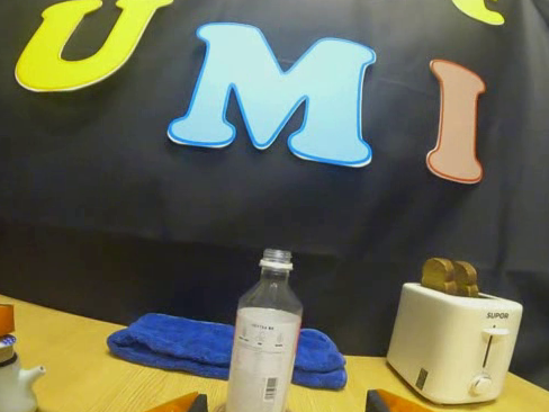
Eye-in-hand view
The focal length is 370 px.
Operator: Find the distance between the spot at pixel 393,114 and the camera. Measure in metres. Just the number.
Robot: 0.647
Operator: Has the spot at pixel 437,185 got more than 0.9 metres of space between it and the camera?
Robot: nope
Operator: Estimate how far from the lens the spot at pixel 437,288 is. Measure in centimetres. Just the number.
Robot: 46.6
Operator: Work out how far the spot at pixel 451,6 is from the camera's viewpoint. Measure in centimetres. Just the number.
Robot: 73.4
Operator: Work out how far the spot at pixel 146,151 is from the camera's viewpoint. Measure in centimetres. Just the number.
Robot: 58.2
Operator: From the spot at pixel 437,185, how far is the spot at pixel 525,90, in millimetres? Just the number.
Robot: 429
